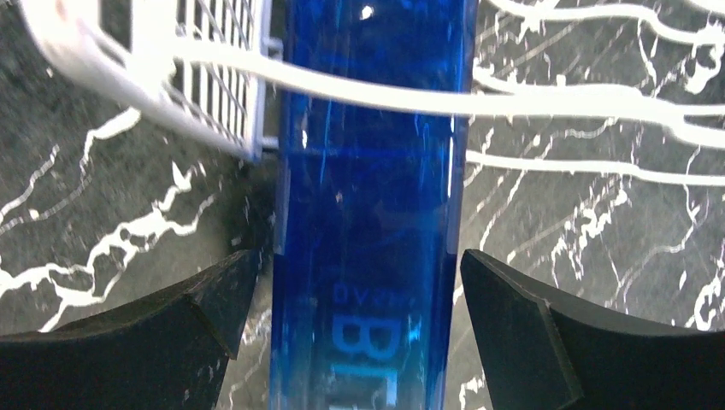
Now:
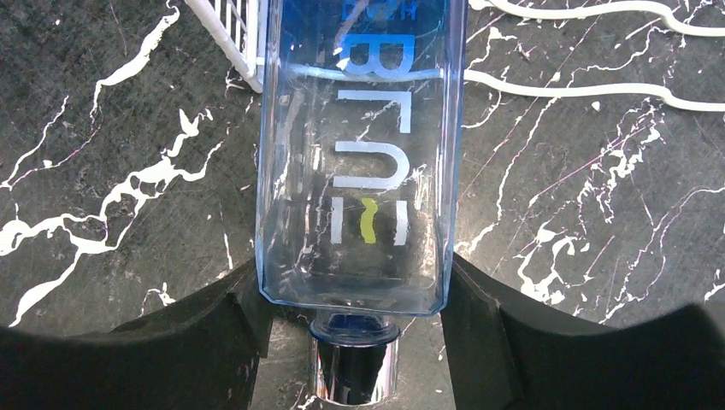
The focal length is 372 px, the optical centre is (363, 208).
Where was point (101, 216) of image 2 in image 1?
[88, 267]
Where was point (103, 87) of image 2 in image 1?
[95, 139]
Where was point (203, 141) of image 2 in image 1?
[195, 195]
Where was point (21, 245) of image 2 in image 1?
[4, 297]
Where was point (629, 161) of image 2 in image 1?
[599, 221]
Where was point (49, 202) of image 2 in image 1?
[33, 253]
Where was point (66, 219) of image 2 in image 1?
[51, 271]
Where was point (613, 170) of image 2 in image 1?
[584, 229]
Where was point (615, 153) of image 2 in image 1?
[586, 213]
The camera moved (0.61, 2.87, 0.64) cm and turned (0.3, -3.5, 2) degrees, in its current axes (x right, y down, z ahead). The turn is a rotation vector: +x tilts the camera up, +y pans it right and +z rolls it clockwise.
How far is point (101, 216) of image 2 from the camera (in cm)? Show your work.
Same point in image 1: (88, 267)
Lens distortion: small
Corrected for the turn = (88, 267) rotated by (-0.3, 3.5, -2) degrees = (124, 275)
Disparity in y = 275 - 216 = 59 px
Pixels from centre = 275 - 208 = 67 px
Depth = (focal length × move down - pixels from centre × move ahead) / disparity = (372 × 2.87 - 67 × 0.64) / 59 = (1067.64 - 42.88) / 59 = 1024.76 / 59 = 17.4 cm
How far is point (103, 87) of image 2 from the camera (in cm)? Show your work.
Same point in image 1: (95, 139)
Lens distortion: small
Corrected for the turn = (95, 139) rotated by (-0.3, 3.5, -2) degrees = (126, 152)
Disparity in y = 152 - 87 = 65 px
Pixels from centre = 152 - 208 = -56 px
Depth = (focal length × move down - pixels from centre × move ahead) / disparity = (372 × 2.87 - (-56) × 0.64) / 65 = (1067.64 - (-35.84)) / 65 = 1103.48 / 65 = 17.0 cm
